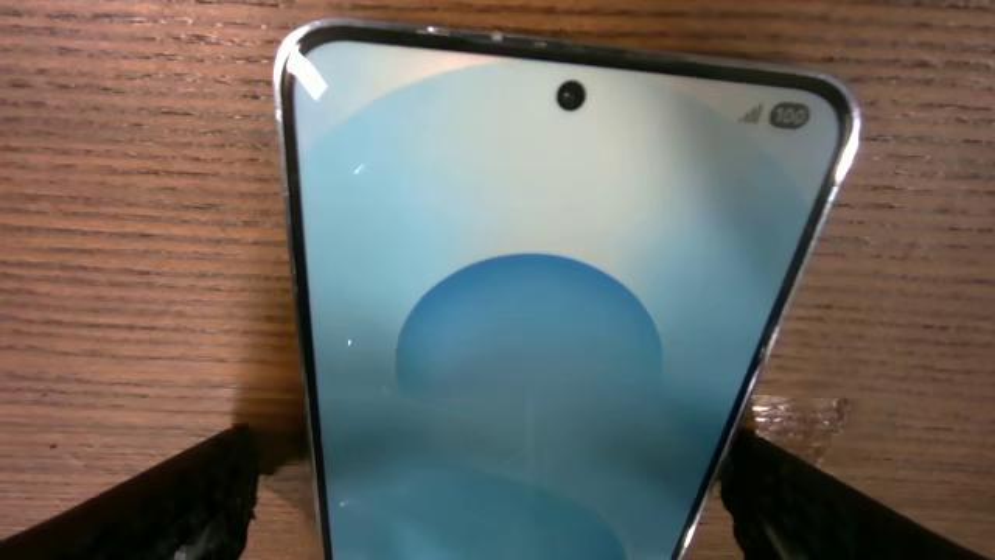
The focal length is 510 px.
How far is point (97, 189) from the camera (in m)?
0.08
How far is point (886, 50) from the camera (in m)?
0.07
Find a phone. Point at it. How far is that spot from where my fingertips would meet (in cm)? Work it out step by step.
Where the fingertips would meet: at (493, 459), depth ≈ 9.5 cm
Phone: at (562, 195), depth ≈ 6.7 cm
Forward = object depth − fingertip depth = 6.7 − 9.5 = -2.8 cm
Right of the fingertips ≈ 0.9 cm
Down from the fingertips ≈ -4.5 cm
Distance = √(forward² + right² + down²) = √((-2.8)² + 0.9² + (-4.5)²) = 5.4 cm
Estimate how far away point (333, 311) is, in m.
0.07
